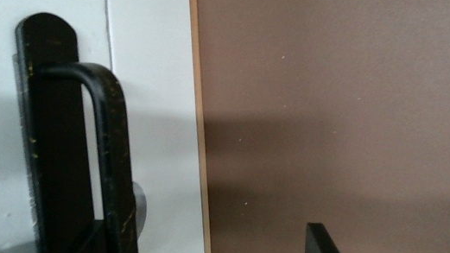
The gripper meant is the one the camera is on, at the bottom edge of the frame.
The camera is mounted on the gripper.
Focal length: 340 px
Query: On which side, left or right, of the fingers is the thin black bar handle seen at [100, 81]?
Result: Left.
